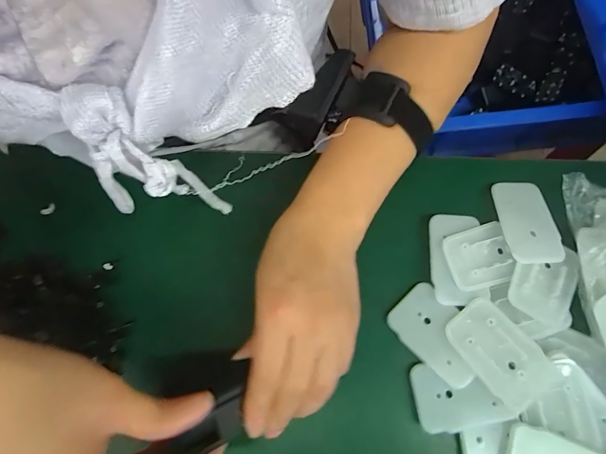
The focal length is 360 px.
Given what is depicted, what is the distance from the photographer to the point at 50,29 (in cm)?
15.0

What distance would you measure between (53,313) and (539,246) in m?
0.356

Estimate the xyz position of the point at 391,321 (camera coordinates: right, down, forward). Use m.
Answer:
(0.065, 0.069, 0.260)

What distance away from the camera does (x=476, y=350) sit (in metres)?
0.237

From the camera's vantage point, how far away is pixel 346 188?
230 millimetres

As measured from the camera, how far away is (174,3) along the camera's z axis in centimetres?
13.8

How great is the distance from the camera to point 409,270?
0.882ft

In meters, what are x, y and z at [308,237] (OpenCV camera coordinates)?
(0.004, 0.007, 0.227)

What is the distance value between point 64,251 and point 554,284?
0.369 m

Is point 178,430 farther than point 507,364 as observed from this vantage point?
No

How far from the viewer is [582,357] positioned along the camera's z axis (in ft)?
0.765

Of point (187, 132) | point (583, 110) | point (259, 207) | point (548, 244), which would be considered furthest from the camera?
point (583, 110)

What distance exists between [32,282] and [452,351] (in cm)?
30.7

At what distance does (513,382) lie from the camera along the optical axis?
229mm

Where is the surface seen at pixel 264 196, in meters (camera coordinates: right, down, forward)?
(-0.033, -0.027, 0.325)

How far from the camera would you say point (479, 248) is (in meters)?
0.261

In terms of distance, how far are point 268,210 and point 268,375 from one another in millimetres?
153

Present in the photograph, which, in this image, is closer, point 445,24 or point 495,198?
point 445,24

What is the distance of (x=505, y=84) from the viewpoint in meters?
0.529

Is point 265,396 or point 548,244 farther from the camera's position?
point 548,244

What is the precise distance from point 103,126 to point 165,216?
6.03 inches

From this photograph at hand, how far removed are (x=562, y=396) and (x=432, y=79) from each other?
23.1 cm

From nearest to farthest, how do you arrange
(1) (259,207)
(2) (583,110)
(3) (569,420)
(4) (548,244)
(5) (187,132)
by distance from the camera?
1. (5) (187,132)
2. (3) (569,420)
3. (4) (548,244)
4. (1) (259,207)
5. (2) (583,110)
